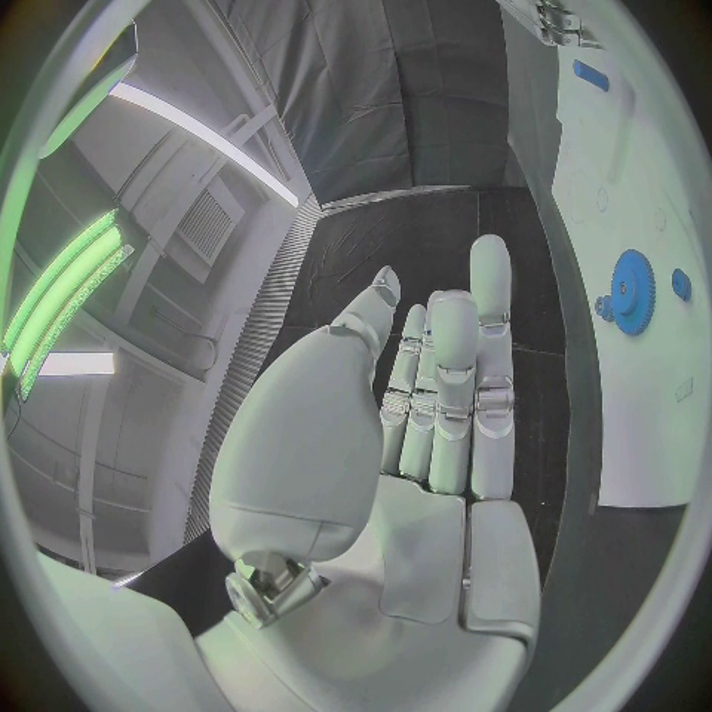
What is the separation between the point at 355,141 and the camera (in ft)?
3.103

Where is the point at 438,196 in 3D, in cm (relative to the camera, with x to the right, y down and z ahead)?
(48.6, -79.4, 102.7)

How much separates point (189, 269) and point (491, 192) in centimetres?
222.6

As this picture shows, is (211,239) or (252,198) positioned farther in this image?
(252,198)

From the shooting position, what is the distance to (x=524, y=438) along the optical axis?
1.755 ft

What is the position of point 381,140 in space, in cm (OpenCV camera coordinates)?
(13.4, -102.3, 91.1)

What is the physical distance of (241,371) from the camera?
112.2 centimetres

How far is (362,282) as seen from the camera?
967mm

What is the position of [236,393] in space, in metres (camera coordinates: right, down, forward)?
(-0.740, 0.174, 1.072)

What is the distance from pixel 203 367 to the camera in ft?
4.125

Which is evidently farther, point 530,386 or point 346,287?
point 346,287

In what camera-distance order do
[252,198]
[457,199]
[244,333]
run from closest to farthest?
[457,199] → [244,333] → [252,198]

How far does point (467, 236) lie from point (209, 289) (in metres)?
1.902

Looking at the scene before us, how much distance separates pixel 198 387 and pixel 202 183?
4.158 feet

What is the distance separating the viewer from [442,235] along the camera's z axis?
0.909m

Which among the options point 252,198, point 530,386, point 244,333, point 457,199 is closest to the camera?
point 530,386

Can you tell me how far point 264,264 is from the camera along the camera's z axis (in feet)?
4.811

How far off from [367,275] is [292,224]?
0.993 metres

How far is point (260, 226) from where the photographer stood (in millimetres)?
1656

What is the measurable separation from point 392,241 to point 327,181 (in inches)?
25.66

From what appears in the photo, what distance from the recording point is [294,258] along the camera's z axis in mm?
1291

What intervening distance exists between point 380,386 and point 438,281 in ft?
1.509

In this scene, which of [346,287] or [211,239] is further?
[211,239]
